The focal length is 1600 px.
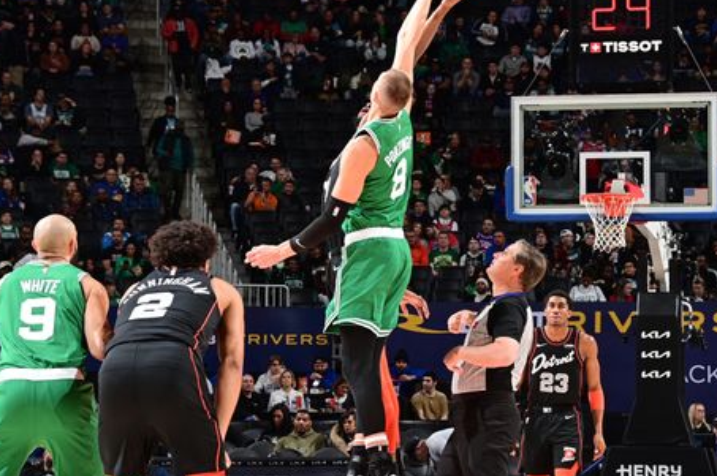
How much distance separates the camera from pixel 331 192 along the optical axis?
7.28m

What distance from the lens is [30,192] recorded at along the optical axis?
21710mm

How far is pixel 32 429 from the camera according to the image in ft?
24.1

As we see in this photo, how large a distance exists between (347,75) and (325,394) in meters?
7.65

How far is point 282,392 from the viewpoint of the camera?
18007 mm

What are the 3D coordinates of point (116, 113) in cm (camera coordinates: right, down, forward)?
(-364, -188, 2421)

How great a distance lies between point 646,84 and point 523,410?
15.1 ft

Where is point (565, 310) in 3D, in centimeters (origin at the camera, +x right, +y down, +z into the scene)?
(159, 56, 1221)

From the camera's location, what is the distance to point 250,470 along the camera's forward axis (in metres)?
16.1

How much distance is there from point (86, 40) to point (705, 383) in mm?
11788

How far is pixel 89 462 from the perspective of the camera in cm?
749

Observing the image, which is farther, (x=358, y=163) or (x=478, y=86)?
(x=478, y=86)

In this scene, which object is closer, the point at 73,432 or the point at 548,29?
the point at 73,432

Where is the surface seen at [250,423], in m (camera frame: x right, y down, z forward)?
(-1.18, 2.03, 17.56)

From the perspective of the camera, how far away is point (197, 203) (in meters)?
22.4

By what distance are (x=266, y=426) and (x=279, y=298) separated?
3.08 m

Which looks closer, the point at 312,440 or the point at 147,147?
the point at 312,440

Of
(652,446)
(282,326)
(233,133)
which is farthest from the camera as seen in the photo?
(233,133)

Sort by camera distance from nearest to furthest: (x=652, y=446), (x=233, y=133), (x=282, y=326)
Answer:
(x=652, y=446) → (x=282, y=326) → (x=233, y=133)

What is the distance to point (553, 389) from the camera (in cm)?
1195

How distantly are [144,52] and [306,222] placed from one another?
6587 millimetres

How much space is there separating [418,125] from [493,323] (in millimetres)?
15246

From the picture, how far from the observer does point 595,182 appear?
15.0 m
